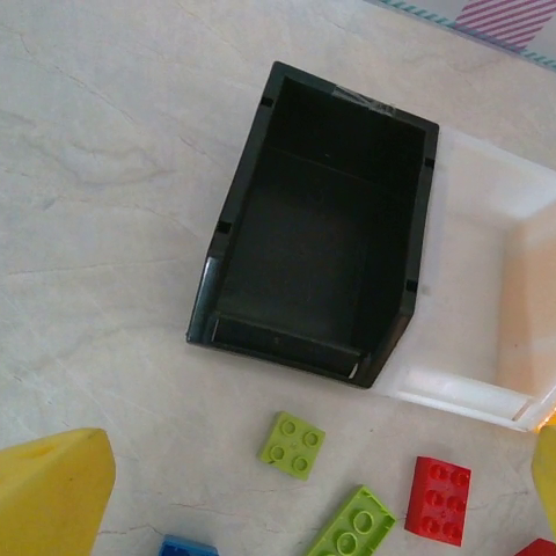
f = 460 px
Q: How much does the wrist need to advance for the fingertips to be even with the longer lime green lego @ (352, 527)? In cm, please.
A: About 11.8 centimetres.
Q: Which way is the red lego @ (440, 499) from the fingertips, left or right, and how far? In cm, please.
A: Right: 7.9 centimetres.
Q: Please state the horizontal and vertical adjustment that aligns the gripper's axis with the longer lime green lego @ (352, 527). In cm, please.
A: Right: 2.1 centimetres and down: 19.2 centimetres.
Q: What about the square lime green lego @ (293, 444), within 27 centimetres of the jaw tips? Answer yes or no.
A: Yes.
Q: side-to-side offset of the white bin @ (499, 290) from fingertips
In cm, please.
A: Right: 15.1 centimetres.
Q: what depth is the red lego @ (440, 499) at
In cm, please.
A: About 29.3 centimetres.
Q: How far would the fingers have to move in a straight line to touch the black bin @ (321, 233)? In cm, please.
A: About 26.3 centimetres.
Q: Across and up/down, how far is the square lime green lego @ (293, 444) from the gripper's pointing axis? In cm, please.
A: Left: 1.6 centimetres and down: 14.2 centimetres.
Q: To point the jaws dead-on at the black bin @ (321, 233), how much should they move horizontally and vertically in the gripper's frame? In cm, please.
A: Right: 0.2 centimetres and down: 4.8 centimetres.
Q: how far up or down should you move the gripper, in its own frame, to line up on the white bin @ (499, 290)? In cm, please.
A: Down: 10.2 centimetres.
